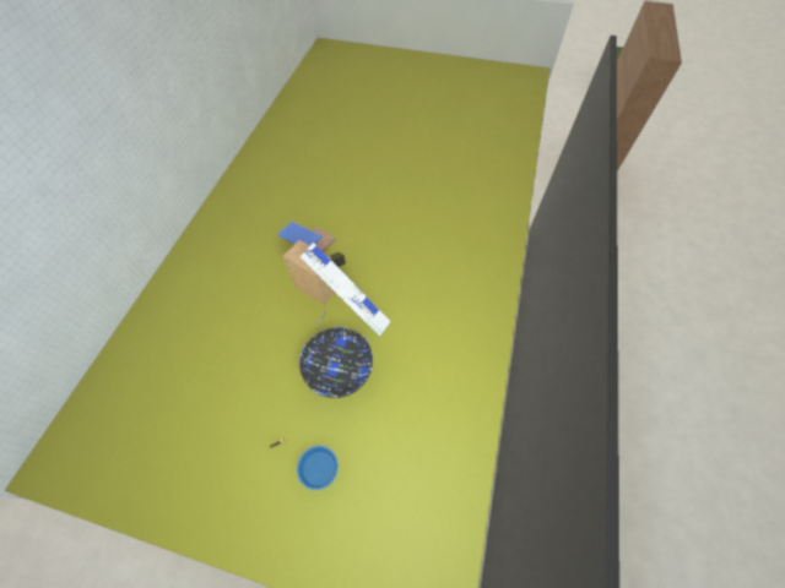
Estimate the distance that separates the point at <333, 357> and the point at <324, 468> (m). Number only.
0.229
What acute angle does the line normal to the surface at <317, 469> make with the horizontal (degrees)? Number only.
90
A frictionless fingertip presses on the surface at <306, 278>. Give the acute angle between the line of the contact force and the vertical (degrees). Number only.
90
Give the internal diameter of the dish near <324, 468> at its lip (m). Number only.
0.070
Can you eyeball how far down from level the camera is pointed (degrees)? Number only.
59
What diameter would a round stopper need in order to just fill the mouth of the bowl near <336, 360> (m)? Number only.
0.149
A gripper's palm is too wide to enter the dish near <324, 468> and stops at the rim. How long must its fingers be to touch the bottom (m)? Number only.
0.019
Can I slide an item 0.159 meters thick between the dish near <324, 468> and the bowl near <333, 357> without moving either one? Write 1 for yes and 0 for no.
0
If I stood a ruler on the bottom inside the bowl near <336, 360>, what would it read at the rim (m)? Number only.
0.050
